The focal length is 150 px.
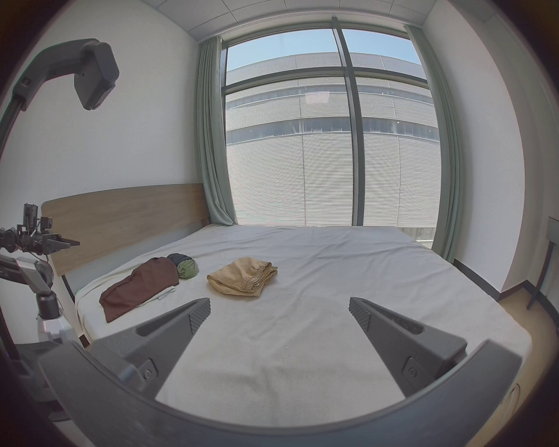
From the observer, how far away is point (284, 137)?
1437 millimetres

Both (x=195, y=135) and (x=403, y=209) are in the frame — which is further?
(x=195, y=135)

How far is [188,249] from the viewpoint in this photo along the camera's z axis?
0.945 meters

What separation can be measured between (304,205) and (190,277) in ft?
4.045

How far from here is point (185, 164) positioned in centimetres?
136.3

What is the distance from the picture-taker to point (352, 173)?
1.405 m

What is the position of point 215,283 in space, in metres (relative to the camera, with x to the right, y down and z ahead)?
(-0.254, 0.239, 0.557)

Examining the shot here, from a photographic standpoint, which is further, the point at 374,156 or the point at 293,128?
the point at 293,128

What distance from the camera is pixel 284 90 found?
1.313 meters

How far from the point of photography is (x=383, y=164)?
1219mm

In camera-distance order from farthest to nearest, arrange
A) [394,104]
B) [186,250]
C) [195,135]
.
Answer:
[195,135] → [394,104] → [186,250]

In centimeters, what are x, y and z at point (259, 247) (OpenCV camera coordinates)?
(-12.6, 15.3, 98.1)

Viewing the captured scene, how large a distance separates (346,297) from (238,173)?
153.7 centimetres

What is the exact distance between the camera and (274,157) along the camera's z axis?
149.6 cm

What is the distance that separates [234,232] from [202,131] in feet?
3.756

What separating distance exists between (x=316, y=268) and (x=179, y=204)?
1.297m

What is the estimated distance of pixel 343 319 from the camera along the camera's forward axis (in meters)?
0.375

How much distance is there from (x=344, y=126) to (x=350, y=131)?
79 mm

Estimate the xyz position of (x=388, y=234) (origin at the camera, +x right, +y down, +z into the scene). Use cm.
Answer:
(89.2, 8.3, 106.0)

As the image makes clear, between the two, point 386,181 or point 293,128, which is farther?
point 293,128

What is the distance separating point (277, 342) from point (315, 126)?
1.707 meters

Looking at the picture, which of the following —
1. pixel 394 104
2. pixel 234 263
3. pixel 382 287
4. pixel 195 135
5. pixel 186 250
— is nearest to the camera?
pixel 382 287

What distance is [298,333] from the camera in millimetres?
352
